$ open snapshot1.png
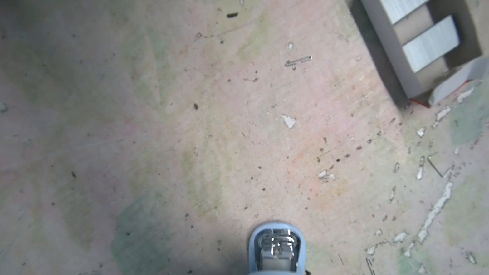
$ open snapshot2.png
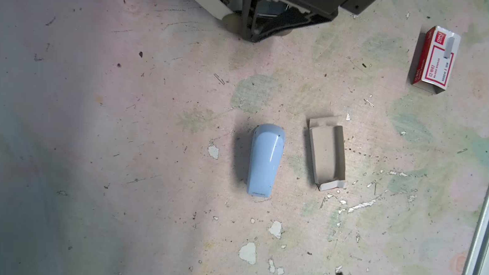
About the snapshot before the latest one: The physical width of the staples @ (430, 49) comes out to 13 mm.
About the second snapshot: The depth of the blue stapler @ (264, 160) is 170 mm.
